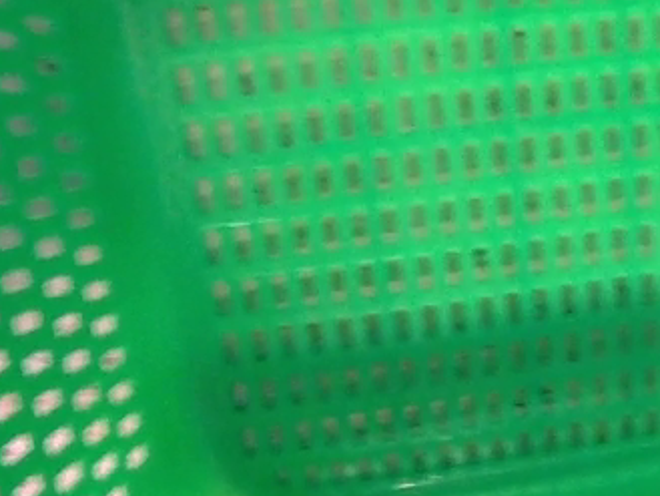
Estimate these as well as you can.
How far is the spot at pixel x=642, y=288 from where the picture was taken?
8.0 in
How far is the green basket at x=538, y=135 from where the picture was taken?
7.7 in
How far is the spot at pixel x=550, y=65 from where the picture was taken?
7.6 in
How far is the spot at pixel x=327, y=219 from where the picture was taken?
7.8 in
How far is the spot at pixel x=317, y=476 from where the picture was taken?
8.1 in
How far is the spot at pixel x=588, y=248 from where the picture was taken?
7.9 in
